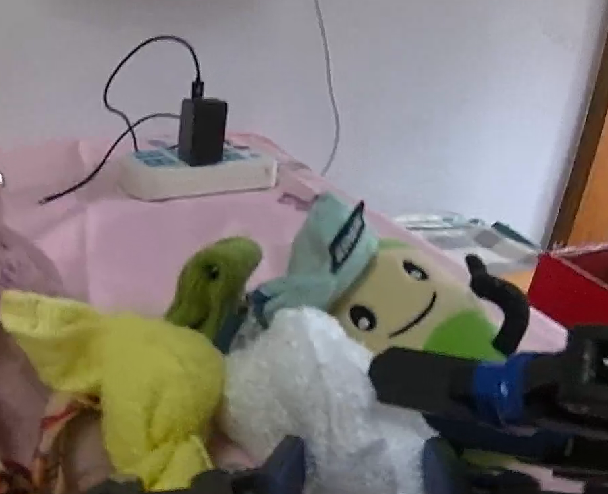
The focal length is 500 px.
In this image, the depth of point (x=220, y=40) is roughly 74cm.
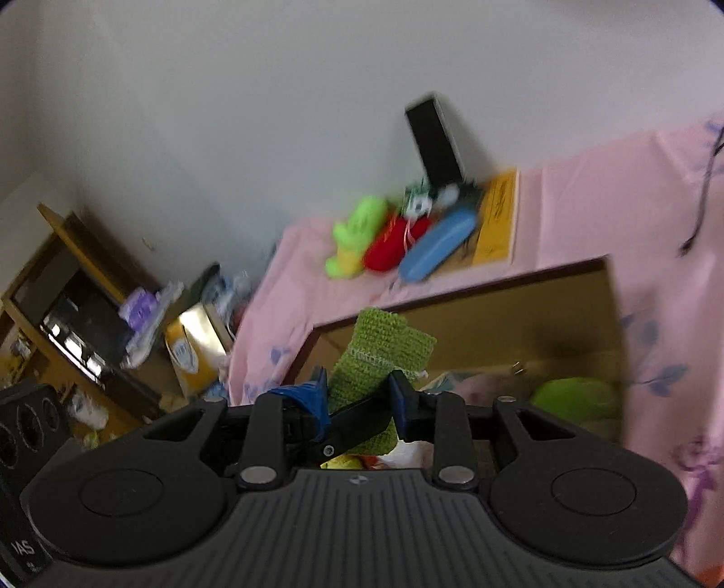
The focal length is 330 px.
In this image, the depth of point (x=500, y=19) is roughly 35cm.
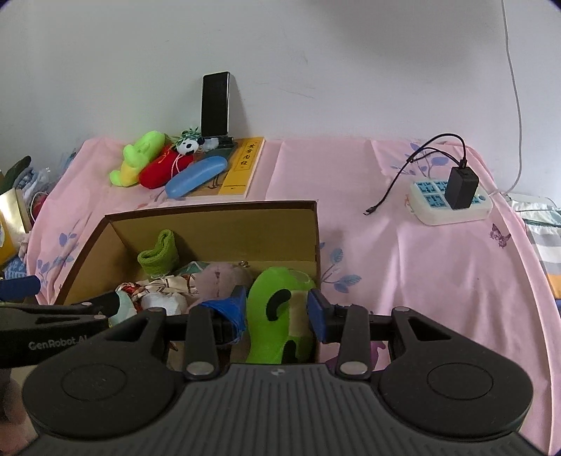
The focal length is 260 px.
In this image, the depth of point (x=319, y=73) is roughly 52cm.
